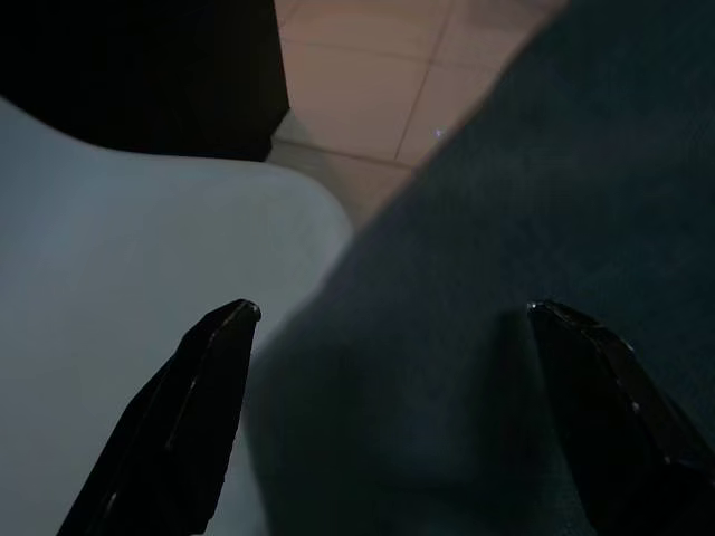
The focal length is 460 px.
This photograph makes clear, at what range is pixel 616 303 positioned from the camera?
10.6cm

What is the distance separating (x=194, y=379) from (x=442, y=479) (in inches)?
2.64

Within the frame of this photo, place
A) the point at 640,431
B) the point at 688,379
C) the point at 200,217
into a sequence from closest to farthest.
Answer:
the point at 640,431
the point at 688,379
the point at 200,217

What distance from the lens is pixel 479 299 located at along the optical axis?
0.394ft

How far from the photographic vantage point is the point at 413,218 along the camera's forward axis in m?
0.14

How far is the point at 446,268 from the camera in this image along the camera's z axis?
0.415 feet

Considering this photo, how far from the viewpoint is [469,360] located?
0.12 metres

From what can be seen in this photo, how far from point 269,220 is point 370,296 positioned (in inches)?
14.98

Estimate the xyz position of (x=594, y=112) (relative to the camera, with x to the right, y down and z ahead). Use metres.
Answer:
(0.063, -0.040, 0.121)

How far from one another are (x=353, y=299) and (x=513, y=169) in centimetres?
5.8

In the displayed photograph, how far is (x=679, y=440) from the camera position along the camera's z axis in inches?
2.63

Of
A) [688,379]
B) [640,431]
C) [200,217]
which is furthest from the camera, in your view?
[200,217]

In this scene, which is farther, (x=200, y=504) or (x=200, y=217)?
(x=200, y=217)

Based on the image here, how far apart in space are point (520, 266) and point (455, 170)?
0.115 feet

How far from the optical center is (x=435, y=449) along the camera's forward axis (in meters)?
0.11

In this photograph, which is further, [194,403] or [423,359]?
[423,359]

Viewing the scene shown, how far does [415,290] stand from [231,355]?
0.06 meters

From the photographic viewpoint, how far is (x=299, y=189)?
0.52m

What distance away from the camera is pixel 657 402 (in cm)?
7.3

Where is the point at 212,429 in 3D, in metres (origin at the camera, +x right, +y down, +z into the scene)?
(-0.027, 0.031, 0.083)

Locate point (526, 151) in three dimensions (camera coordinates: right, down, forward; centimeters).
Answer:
(4.6, -3.1, 12.7)

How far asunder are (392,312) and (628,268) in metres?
0.06

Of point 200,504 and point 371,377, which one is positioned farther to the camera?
point 371,377
